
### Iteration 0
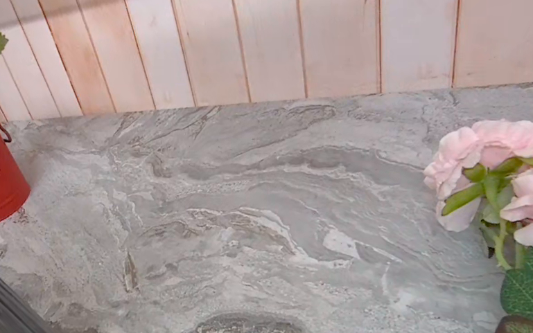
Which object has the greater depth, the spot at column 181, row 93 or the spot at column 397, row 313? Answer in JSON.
{"answer": "spot at column 181, row 93"}

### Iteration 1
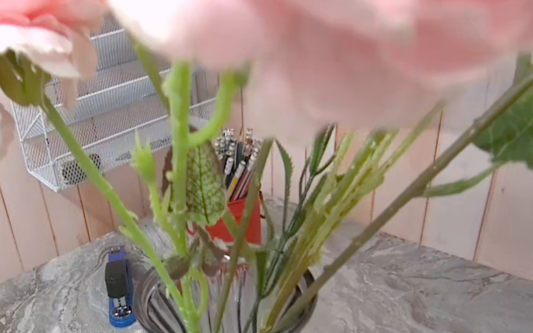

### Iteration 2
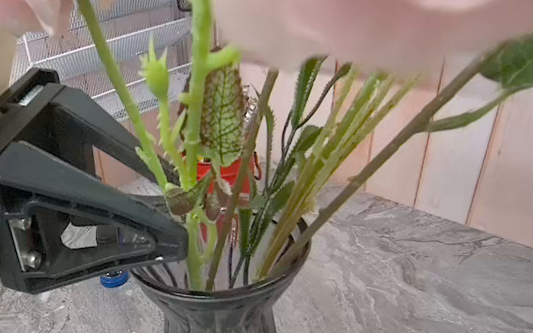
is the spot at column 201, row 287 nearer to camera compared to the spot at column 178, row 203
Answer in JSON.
{"answer": false}

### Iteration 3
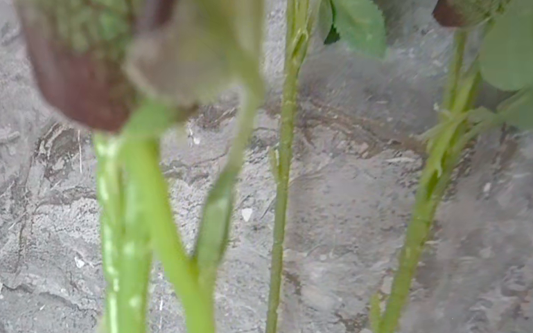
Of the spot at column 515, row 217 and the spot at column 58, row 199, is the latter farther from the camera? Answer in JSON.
{"answer": true}
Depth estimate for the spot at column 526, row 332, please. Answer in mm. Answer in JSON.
{"answer_mm": 197}
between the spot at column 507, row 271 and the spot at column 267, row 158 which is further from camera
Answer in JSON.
{"answer": "spot at column 267, row 158"}
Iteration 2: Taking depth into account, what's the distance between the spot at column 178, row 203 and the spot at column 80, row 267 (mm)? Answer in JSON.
{"answer_mm": 53}
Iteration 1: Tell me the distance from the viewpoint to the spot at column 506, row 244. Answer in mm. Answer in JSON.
{"answer_mm": 664}
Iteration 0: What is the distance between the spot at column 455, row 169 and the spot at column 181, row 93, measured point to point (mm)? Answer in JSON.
{"answer_mm": 394}
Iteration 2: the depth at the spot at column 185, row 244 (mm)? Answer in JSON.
{"answer_mm": 187}
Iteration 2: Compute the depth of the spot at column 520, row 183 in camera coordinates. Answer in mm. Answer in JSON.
{"answer_mm": 645}
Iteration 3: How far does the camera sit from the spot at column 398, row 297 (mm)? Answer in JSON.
{"answer_mm": 202}
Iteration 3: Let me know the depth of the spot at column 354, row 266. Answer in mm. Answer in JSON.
{"answer_mm": 214}
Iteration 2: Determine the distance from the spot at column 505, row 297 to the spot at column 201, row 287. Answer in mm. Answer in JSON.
{"answer_mm": 420}
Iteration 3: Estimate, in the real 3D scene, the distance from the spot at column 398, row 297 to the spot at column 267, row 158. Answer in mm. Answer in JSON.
{"answer_mm": 82}
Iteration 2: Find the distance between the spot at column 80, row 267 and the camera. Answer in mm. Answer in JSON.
{"answer_mm": 188}
